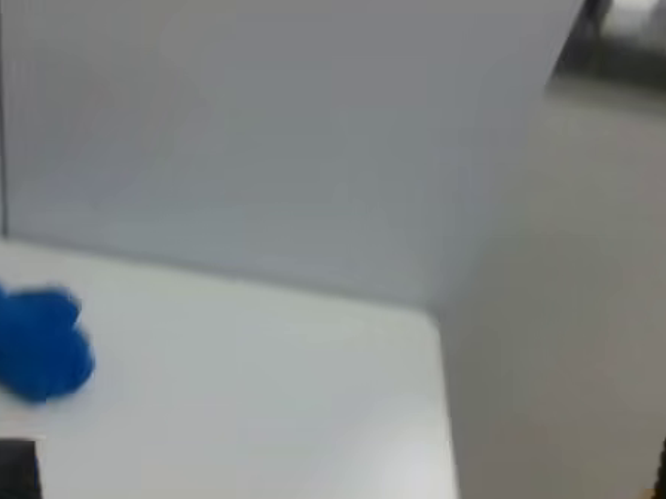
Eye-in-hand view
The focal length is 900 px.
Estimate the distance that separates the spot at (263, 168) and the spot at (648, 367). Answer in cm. 58.3 cm
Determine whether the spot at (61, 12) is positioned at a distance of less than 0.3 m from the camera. no
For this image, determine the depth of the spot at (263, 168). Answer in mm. 760 mm
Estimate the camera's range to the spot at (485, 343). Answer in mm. 1053 mm
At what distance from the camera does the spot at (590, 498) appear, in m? 1.288 m
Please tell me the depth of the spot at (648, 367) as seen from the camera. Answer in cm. 108.5 cm
